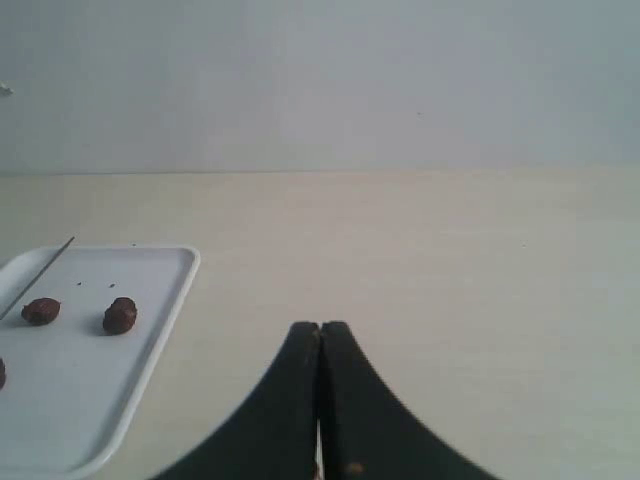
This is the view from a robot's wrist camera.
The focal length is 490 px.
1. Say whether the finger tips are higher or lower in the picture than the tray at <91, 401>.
higher
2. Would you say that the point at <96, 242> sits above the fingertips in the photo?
yes
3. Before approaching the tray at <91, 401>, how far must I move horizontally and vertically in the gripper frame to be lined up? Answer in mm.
159 millimeters left / 173 millimeters down
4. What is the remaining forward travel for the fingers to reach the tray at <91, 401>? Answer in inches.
7.4 inches
